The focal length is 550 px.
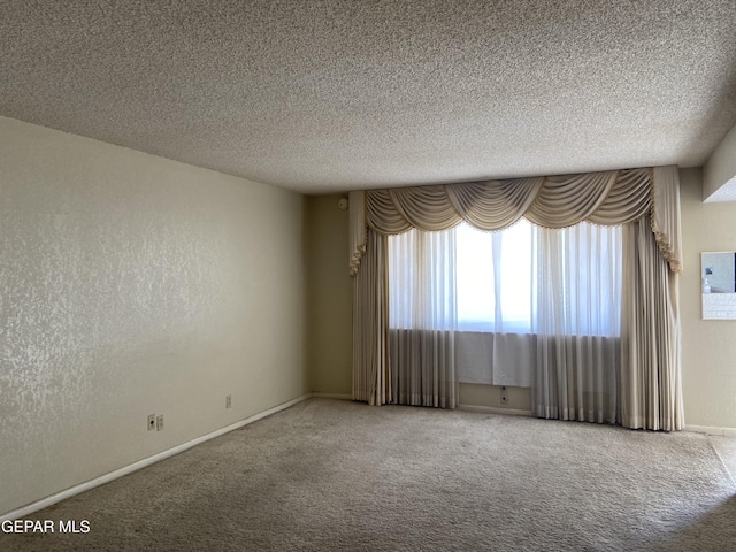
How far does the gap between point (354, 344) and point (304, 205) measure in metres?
1.77

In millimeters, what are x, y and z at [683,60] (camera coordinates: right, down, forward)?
(1450, -991, 2514)

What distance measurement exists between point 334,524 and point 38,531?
1703 millimetres

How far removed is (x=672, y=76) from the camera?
2730 mm

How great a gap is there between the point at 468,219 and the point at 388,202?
941 millimetres

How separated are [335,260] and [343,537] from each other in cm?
392

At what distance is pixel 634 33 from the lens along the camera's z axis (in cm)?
224

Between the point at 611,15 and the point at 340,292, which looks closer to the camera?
the point at 611,15

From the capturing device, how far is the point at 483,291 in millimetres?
5832

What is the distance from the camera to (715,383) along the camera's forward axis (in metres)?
4.99

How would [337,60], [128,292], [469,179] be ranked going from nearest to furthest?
1. [337,60]
2. [128,292]
3. [469,179]

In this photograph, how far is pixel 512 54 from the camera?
2.45m

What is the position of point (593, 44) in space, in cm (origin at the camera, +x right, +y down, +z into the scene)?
(97, -99, 234)

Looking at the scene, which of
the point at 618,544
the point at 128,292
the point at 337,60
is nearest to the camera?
the point at 337,60

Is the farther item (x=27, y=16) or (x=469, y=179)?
(x=469, y=179)

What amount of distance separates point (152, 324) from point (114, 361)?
17.5 inches

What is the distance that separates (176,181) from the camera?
182 inches

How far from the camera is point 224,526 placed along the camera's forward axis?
321 centimetres

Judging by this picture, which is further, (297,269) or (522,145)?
(297,269)

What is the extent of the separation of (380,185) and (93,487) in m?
3.84

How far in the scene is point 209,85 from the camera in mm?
2803

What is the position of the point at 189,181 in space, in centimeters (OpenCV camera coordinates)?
(-156, -83, 477)

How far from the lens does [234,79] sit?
2729mm
